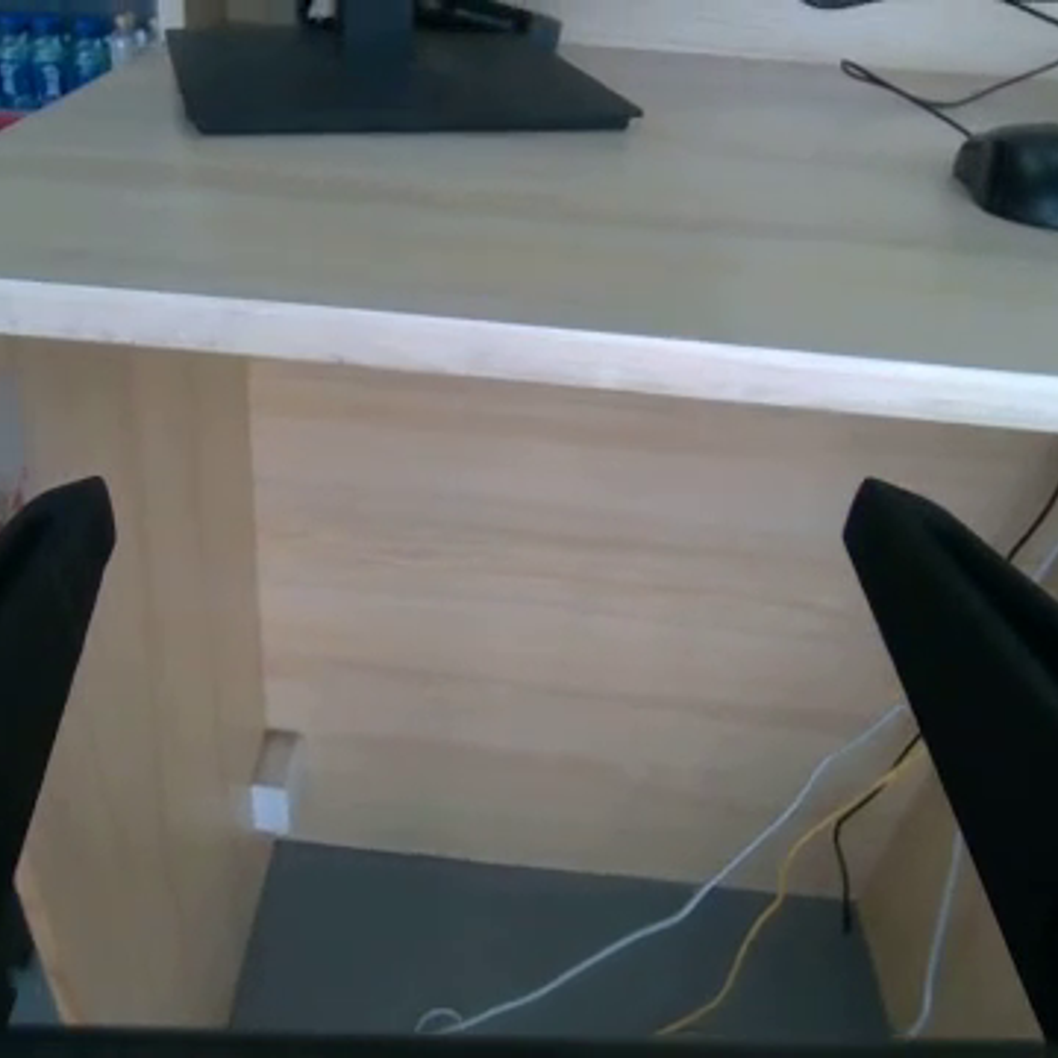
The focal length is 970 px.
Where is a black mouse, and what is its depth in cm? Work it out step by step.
Position in the image: (1035, 171)
Edge pixels: (1037, 124), (1037, 224)
Size in pixels = 224 - 124 = 100 px
Physical size ~ 4.2 cm
Distance = focal length * physical size / size in pixels = 970 * 4.2 / 100 = 40.7 cm
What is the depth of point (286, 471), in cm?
86.2
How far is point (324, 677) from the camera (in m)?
1.018
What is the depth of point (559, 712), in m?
1.014
